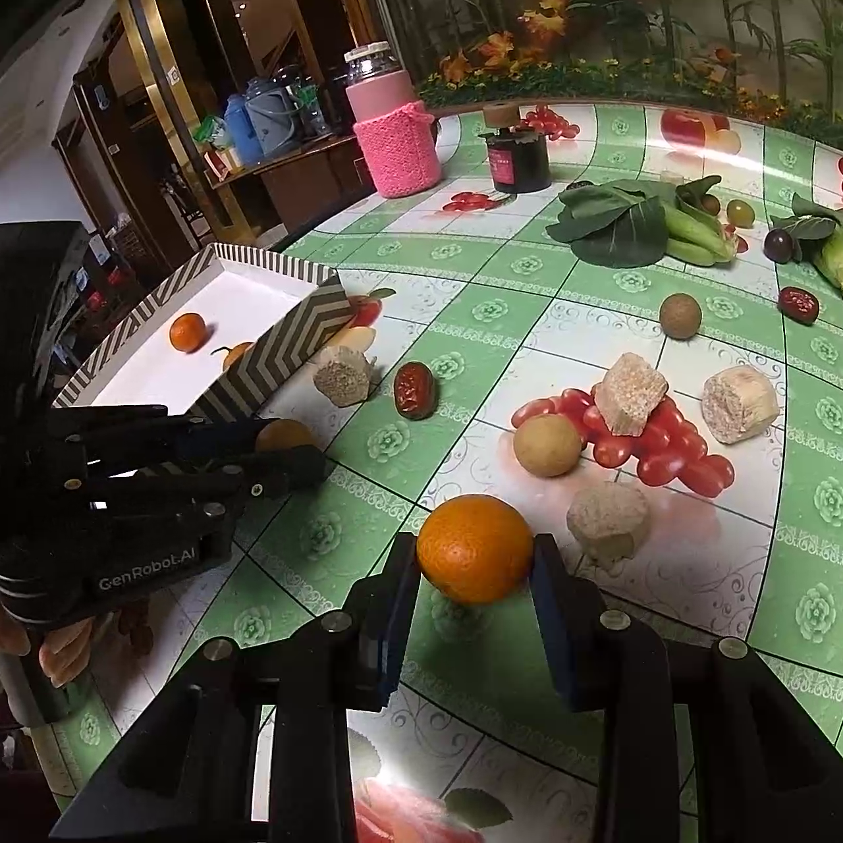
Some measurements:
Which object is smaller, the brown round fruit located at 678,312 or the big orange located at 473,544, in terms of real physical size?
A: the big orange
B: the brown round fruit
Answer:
B
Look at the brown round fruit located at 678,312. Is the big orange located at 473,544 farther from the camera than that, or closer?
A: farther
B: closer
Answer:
B
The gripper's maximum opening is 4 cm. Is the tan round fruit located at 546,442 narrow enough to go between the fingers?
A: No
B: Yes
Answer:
B
